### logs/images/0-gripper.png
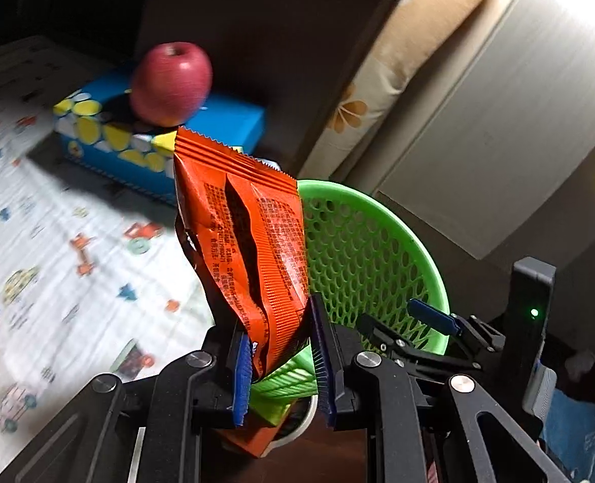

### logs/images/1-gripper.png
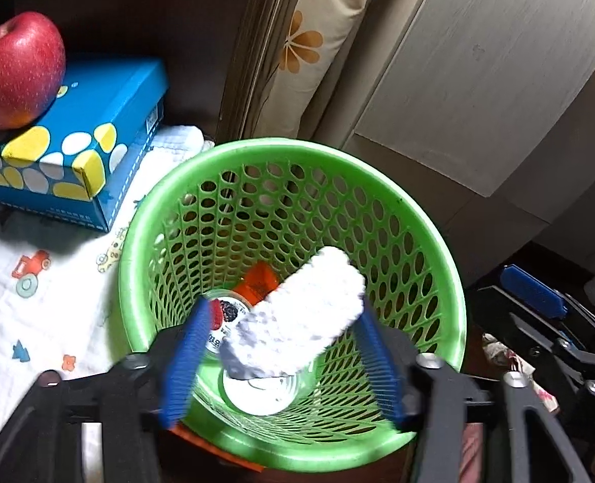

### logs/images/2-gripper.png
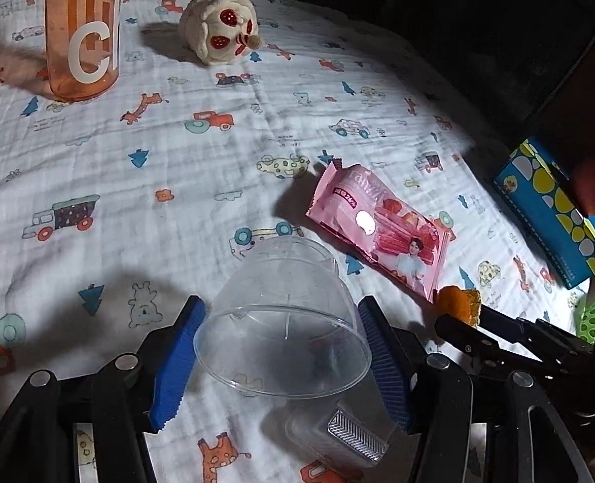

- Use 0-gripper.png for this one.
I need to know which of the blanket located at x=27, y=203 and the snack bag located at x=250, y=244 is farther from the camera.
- The blanket is further away.
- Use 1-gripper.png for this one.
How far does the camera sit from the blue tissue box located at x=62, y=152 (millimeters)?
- I'd say 154 millimeters.
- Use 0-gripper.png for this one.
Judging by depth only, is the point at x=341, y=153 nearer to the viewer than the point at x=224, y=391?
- No
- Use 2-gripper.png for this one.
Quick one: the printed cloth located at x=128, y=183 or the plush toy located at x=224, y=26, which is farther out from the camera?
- The more distant is the plush toy.
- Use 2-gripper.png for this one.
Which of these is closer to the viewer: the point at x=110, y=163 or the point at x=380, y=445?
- Should be the point at x=380, y=445.
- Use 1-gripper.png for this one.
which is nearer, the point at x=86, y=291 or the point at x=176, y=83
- The point at x=86, y=291, it seems.
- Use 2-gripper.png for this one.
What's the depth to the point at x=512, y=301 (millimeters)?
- That's 275 millimeters.
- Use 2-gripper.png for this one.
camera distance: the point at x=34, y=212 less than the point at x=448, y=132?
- Yes
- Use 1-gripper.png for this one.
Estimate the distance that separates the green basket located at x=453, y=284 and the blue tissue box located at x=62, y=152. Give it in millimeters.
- Around 319 millimeters.
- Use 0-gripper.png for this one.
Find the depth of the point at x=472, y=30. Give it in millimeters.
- It's 464 millimeters away.
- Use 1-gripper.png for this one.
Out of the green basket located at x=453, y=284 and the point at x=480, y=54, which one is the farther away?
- That would be the point at x=480, y=54.
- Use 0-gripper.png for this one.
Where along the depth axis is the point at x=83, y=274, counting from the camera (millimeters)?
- About 244 millimeters.
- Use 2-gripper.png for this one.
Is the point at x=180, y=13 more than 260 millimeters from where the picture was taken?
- Yes
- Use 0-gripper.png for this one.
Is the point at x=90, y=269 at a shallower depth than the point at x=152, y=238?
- Yes
